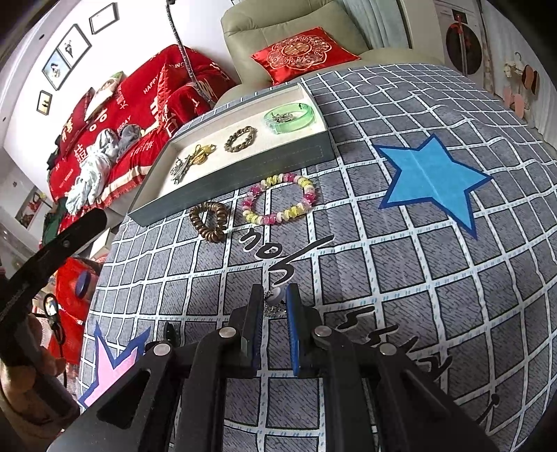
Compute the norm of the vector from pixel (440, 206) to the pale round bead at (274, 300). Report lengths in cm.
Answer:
15.1 cm
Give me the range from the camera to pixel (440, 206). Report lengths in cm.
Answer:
13.4 cm
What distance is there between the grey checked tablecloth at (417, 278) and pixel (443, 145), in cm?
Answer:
16.2 cm
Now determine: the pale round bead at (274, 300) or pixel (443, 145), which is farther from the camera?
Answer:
Pixel (443, 145)
